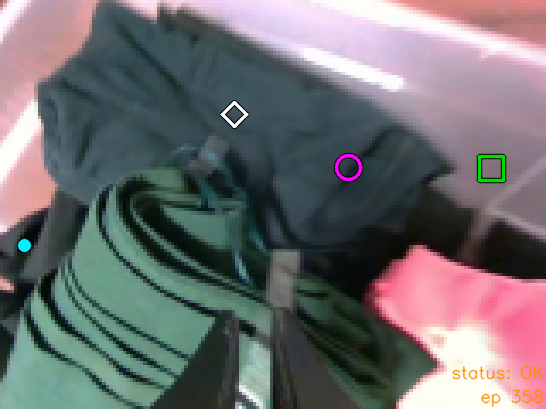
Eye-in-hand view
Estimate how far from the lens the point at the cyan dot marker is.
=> 21.7 cm
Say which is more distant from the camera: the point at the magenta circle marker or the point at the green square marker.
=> the point at the green square marker
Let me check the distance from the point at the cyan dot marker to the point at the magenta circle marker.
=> 19.7 cm
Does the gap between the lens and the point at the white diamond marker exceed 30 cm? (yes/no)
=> no
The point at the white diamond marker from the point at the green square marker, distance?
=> 15.4 cm
